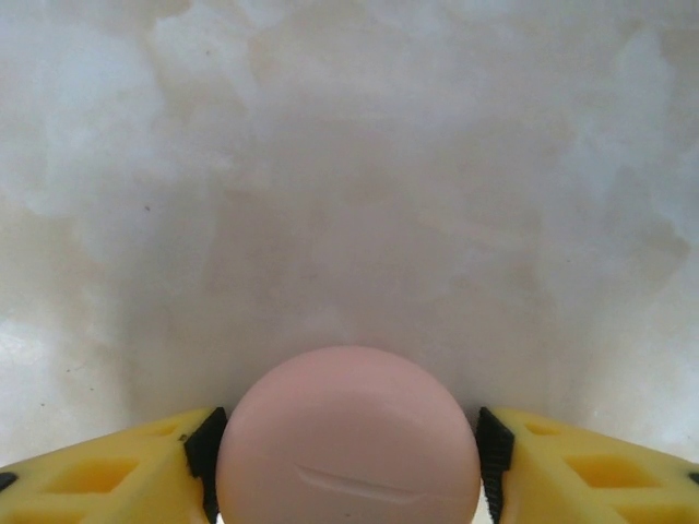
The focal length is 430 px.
In camera coordinates, the spot at column 45, row 443 has a depth of 9.2 cm.
In camera coordinates, the round pale pink charging case at column 347, row 437 has a depth of 7.5 cm.
Seen from the camera, the spot at column 584, row 156 lies at a depth of 8.2 cm.
A string stretched from the spot at column 7, row 216 to the round pale pink charging case at column 347, row 437 would measure 7.7 cm.
Measured point to point, the spot at column 45, row 443 and the spot at column 453, row 316 are 9.2 cm apart.
The distance from the camera to the spot at column 250, row 166 comes out to 8.1 cm.
Seen from the camera, the spot at column 640, row 459 lies at a depth of 6.7 cm.
